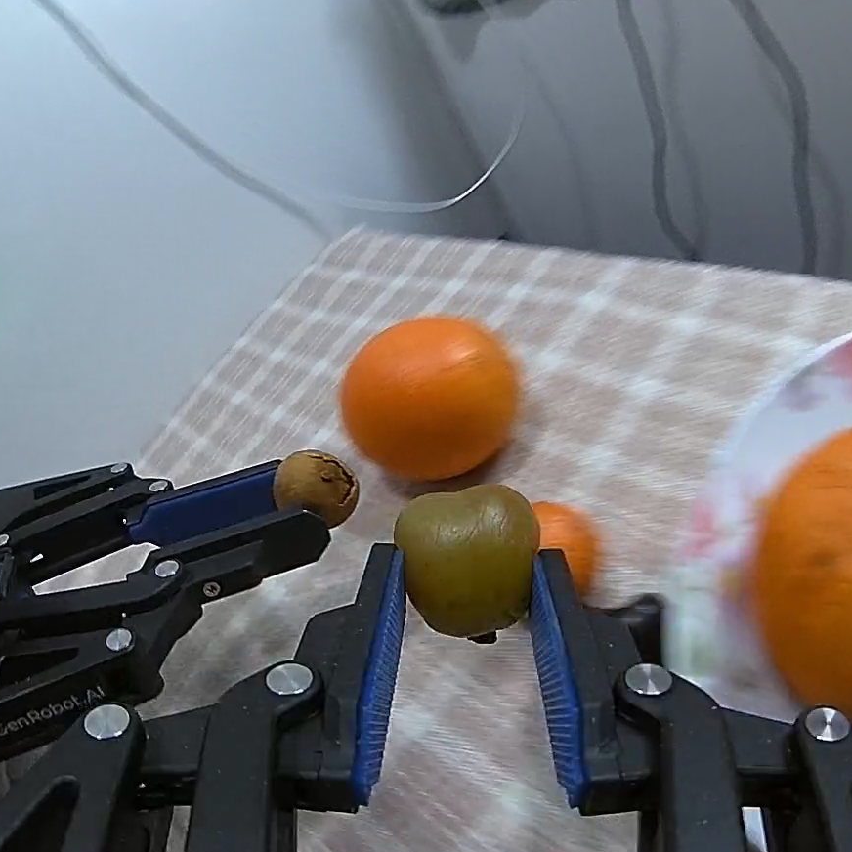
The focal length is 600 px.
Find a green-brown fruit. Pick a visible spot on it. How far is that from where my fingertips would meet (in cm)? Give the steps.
Where the fingertips would meet: pixel (464, 578), depth ≈ 12.9 cm
Green-brown fruit: pixel (467, 571), depth ≈ 11.3 cm
Ahead = object depth − fingertip depth = 11.3 − 12.9 = -1.6 cm
Right of the fingertips ≈ 0.0 cm
Down from the fingertips ≈ -0.6 cm
Total distance = √(ahead² + right² + down²) = √((-1.6)² + 0.0² + (-0.6)²) = 1.7 cm
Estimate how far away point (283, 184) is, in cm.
43.6
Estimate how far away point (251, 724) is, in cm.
6.8
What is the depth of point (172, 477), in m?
0.35
